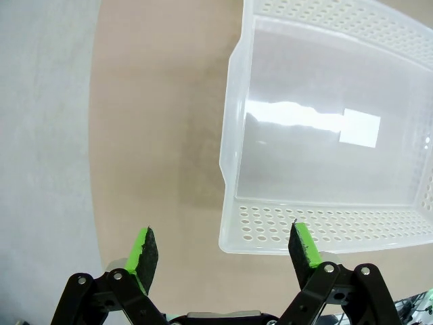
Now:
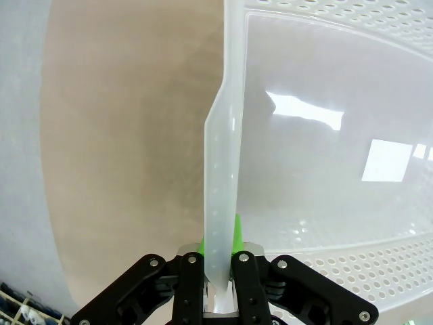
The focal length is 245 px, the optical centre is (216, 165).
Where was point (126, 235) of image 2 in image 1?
[162, 199]
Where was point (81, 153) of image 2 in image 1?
[125, 130]
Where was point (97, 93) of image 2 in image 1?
[137, 82]
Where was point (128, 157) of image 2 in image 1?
[163, 127]
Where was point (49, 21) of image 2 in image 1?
[95, 35]
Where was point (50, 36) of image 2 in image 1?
[97, 45]
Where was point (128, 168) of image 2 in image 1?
[163, 137]
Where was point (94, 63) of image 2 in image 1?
[134, 61]
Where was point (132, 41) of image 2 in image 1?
[162, 44]
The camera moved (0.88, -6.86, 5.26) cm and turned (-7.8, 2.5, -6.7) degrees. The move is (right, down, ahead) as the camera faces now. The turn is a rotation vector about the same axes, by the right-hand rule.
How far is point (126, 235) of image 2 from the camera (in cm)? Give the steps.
Same point in image 1: (162, 199)
Lens distortion: too large to triangulate
Estimated depth ≈ 20.2 cm
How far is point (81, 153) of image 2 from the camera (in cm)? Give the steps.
Same point in image 1: (125, 130)
Lens distortion: too large to triangulate
Estimated depth ≈ 16.9 cm
